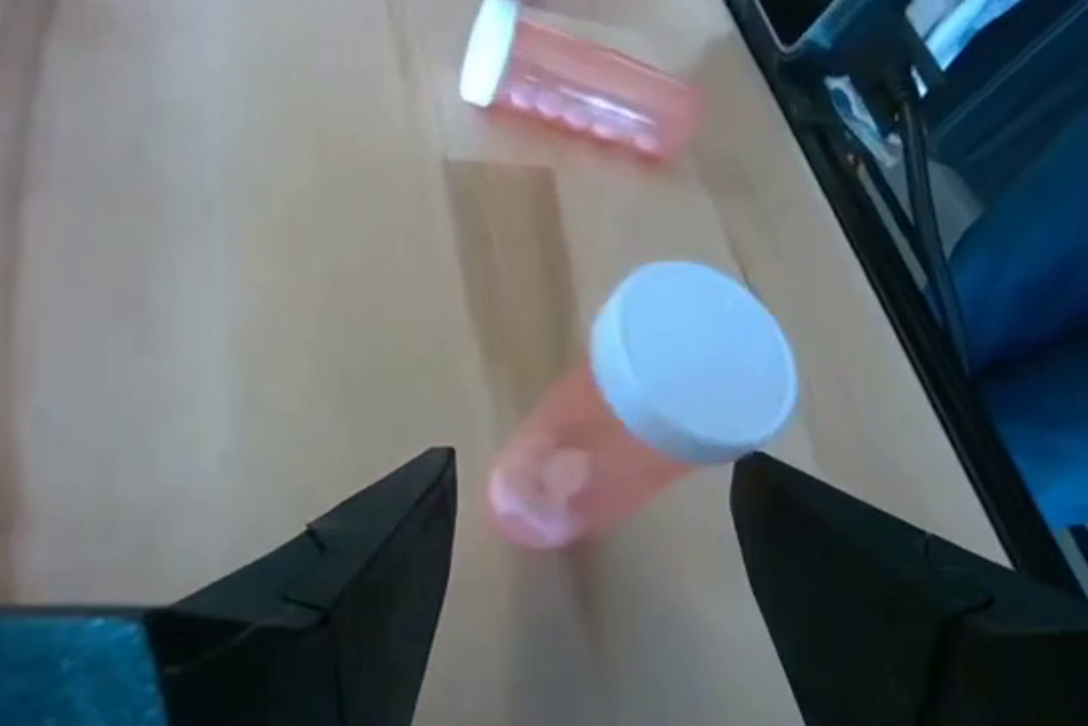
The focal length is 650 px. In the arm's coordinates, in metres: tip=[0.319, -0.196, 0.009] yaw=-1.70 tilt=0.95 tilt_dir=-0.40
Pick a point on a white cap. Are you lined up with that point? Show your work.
White cap: at (690, 349)
Where the gripper would land if lowered vertically: (608, 482)
Offset right in the picture ~ -0.004 m
Offset up in the picture ~ 0.003 m
Picture right, in the arm's axes = (cos(yaw), sin(yaw)) = (cos(-1.70), sin(-1.70)) = (-0.129, -0.992)
Picture up, in the arm's axes = (-sin(yaw), cos(yaw)) = (0.992, -0.129)
Move = offset right * picture right + offset up * picture up = -0.004 * (-0.129, -0.992) + 0.003 * (0.992, -0.129) = (0.003, 0.004) m
Target = tip + move = (0.319, -0.196) + (0.003, 0.004) = (0.322, -0.192) m
Length of the move = sqrt(0.003**2 + 0.004**2) = 0.005 m
Lined up (within 0.02 m)? 0.005 < 0.02, so yes
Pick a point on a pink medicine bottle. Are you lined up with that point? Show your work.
Pink medicine bottle: at (675, 400)
Where the gripper would land if lowered vertically: (608, 482)
Offset right in the picture ~ -0.007 m, after correcting for the viewing angle (in raw pixels, the point is right of the landing spot)
Offset up in the picture ~ -0.004 m
Picture right, in the arm's axes = (cos(yaw), sin(yaw)) = (cos(-1.70), sin(-1.70)) = (-0.129, -0.992)
Picture up, in the arm's axes = (-sin(yaw), cos(yaw)) = (0.992, -0.129)
Move = offset right * picture right + offset up * picture up = -0.007 * (-0.129, -0.992) + (-0.004) * (0.992, -0.129) = (-0.003, 0.007) m
Target = tip + move = (0.319, -0.196) + (-0.003, 0.007) = (0.316, -0.189) m
Length of the move = sqrt((-0.003)**2 + 0.007**2) = 0.008 m
Lined up (within 0.02 m)? 0.008 < 0.02, so yes
